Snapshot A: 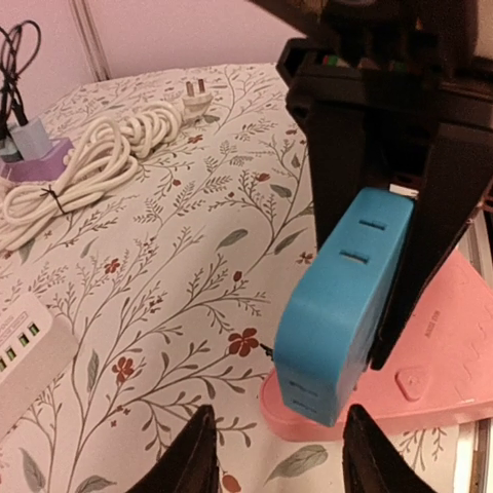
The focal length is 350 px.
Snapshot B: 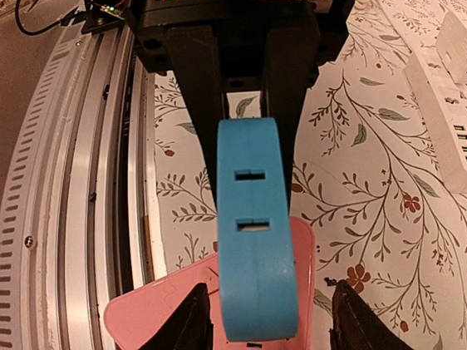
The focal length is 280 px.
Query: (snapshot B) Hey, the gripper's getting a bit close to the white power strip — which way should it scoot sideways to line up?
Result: right
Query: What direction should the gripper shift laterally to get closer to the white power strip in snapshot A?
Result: left
